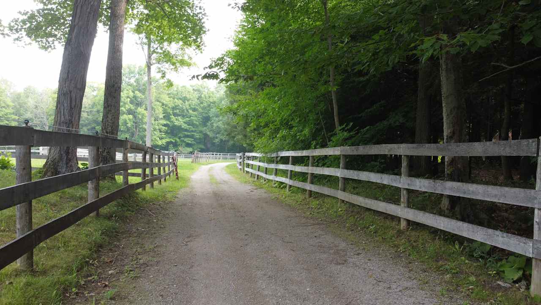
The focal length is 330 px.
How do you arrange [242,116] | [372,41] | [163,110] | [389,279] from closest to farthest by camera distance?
[389,279], [372,41], [242,116], [163,110]

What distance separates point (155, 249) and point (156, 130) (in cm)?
5389

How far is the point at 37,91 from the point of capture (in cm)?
7775

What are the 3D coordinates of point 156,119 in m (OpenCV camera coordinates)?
(-19.34, -5.61, 56.25)

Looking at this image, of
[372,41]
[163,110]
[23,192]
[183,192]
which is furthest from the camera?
[163,110]

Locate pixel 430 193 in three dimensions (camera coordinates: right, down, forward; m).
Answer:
(3.14, 0.80, 6.51)

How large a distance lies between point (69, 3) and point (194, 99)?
197ft

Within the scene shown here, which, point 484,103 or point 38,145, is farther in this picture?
point 484,103

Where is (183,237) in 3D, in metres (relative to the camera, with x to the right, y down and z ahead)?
(-1.32, 1.28, 5.02)

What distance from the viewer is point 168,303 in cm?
293

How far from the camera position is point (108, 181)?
25.4ft

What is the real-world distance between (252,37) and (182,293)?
28.4 feet

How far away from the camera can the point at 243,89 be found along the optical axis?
50.9 ft

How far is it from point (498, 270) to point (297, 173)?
24.3 ft

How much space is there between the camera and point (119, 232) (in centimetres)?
501

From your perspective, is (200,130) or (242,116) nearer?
(242,116)

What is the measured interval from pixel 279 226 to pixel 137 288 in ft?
9.88

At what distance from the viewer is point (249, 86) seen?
566 inches

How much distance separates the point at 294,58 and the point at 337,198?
125 inches

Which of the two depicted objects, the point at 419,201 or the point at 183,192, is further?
the point at 183,192

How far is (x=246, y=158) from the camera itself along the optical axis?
20.7 m

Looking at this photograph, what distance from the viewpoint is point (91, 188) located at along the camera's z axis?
16.3ft

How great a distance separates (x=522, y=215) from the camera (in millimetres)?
5453
